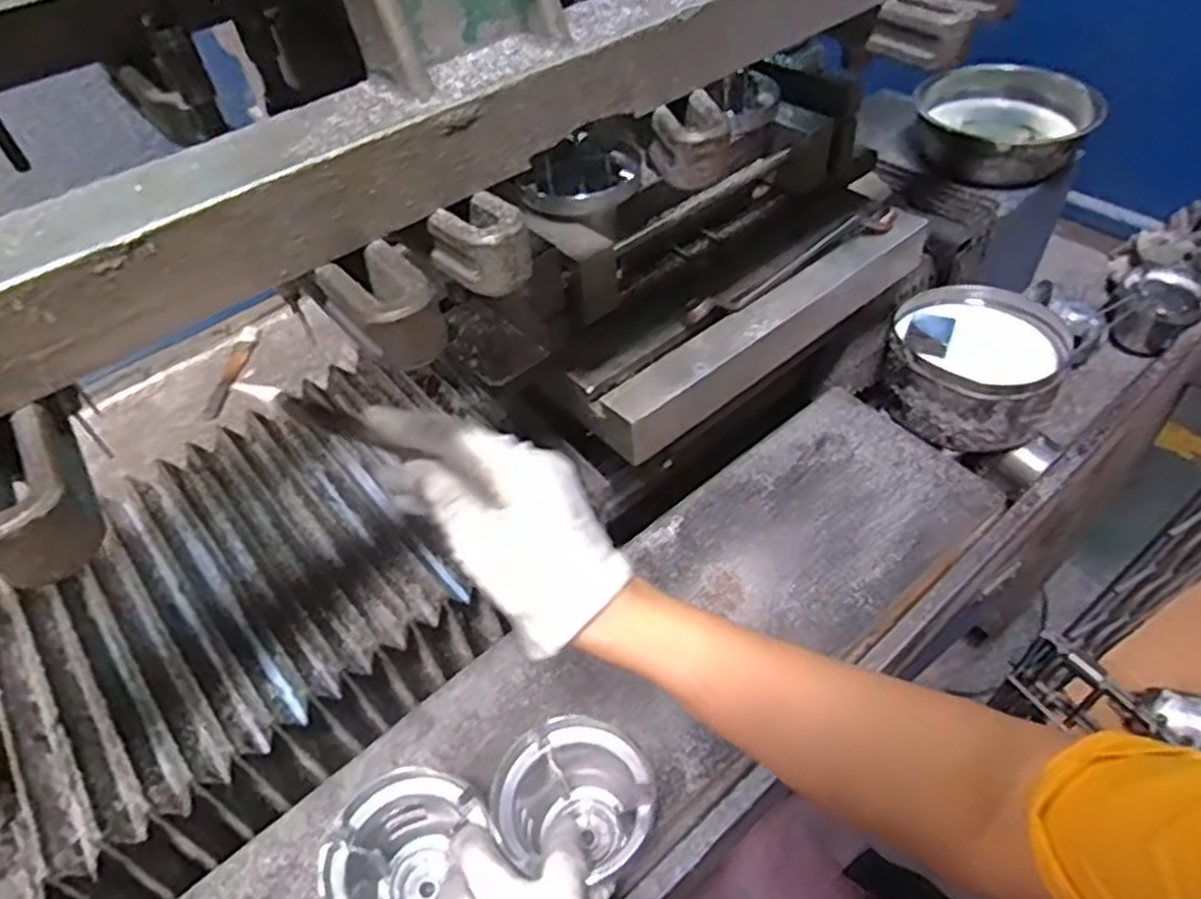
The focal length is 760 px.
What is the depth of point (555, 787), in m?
0.427
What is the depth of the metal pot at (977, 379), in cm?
73.0
